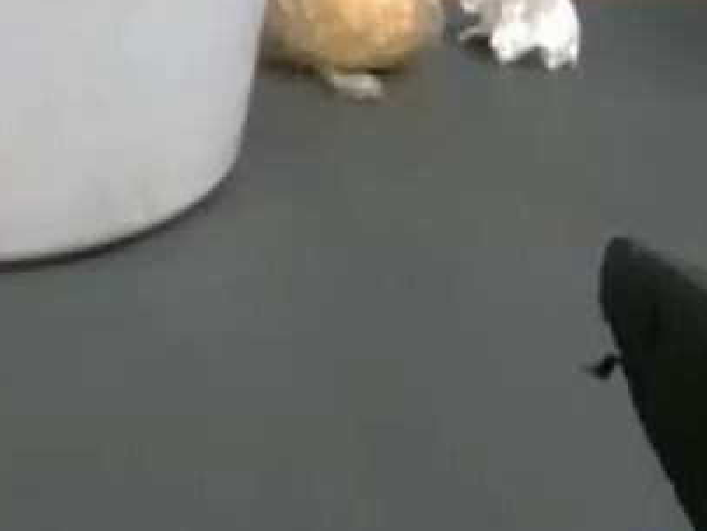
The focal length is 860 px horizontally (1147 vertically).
In terms of depth, which comes first from the camera: point [674, 60] or point [230, 106]? Use a full sentence. Answer: In this photo, of point [674, 60] and point [230, 106], the one closer to the camera is point [230, 106].
Less than 20 cm from the camera: is that where point [380, 169] is? Answer yes or no. Answer: No.
Estimate, in the real 3D scene, the distance from point [380, 169] to point [230, 106]. Use a full sentence. Answer: Measured point to point, point [380, 169] and point [230, 106] are 7.2 cm apart.
Which one is more in the foreground, point [679, 381] or point [221, 377]? Use a full sentence. Answer: Of point [679, 381] and point [221, 377], the lower depth value goes to point [679, 381].
